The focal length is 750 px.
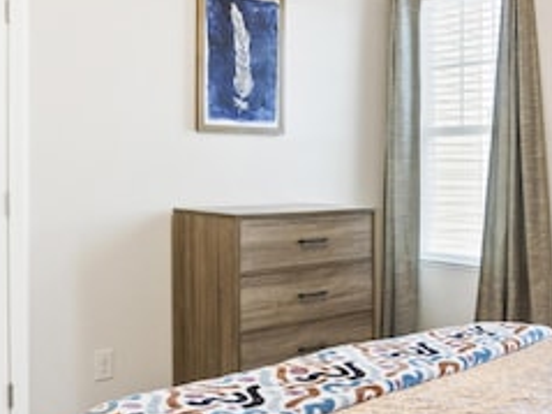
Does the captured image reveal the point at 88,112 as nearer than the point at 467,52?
Yes

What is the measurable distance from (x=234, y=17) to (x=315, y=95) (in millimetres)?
625

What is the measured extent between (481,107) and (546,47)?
477mm

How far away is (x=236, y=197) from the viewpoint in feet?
11.9

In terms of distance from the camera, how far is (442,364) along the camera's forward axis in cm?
193

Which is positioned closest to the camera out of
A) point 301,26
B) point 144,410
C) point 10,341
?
point 144,410

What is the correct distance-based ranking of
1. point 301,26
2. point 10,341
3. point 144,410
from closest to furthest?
point 144,410 → point 10,341 → point 301,26

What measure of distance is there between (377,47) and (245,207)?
126 cm

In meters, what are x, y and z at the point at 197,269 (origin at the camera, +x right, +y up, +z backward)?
(-0.33, -0.26, -3.27)

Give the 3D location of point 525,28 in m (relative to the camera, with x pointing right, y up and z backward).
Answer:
(1.18, 0.84, -3.40)

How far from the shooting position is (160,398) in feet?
5.37

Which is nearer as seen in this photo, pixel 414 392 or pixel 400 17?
pixel 414 392

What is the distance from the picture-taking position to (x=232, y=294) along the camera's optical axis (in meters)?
3.05

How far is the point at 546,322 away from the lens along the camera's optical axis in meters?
3.33

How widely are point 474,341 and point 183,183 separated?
169 cm

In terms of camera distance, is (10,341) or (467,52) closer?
(10,341)

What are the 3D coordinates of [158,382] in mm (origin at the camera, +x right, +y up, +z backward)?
(-508, -765, -3417)

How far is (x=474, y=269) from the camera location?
12.4ft

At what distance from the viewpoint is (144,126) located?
3.29m

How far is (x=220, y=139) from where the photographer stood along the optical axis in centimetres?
353

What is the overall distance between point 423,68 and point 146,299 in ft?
6.22

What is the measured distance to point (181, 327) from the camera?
133 inches

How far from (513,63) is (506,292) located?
1082 mm
